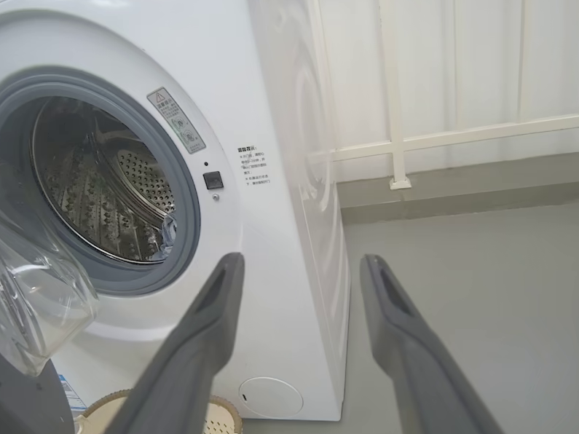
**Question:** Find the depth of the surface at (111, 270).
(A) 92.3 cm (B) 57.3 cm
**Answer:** B

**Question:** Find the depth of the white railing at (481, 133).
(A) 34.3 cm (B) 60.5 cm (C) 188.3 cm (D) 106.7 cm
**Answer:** D

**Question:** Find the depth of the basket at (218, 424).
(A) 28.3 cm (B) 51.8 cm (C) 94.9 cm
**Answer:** B

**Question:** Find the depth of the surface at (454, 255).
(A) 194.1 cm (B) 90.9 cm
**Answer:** B

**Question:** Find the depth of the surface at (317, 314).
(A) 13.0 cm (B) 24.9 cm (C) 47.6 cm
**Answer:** C

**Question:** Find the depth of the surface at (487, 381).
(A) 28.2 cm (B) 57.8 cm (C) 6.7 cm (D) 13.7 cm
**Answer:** B

